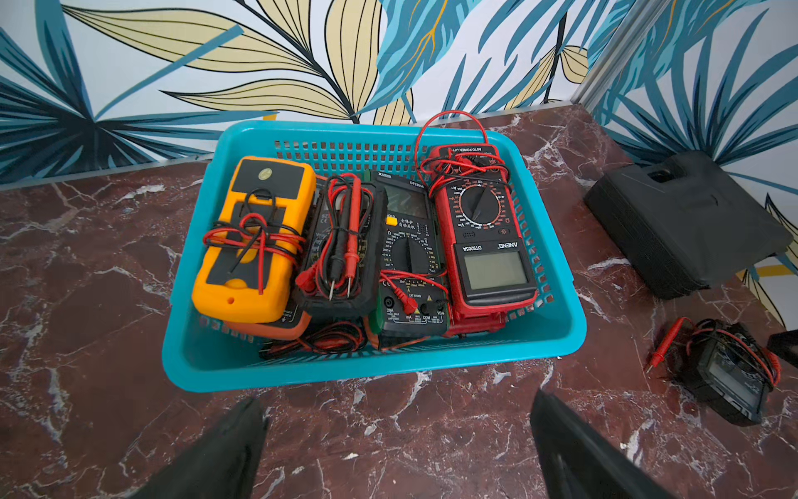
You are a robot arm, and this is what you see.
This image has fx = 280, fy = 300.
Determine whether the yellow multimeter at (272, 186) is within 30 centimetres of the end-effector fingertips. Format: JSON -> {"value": true}
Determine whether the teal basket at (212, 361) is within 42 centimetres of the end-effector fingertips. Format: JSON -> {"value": true}
